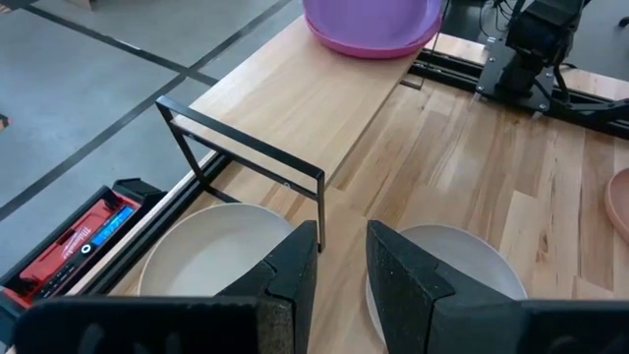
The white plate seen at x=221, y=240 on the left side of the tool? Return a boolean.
true
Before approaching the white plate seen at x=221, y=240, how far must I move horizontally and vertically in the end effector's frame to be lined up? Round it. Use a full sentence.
Aligning the claw with the white plate seen at x=221, y=240 in the gripper frame takes 6 in to the left and 7 in down.
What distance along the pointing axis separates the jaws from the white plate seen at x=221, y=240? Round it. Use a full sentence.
Ignoring sideways offset, the white plate seen at x=221, y=240 is ahead of the fingertips along the gripper's axis by 11 in.
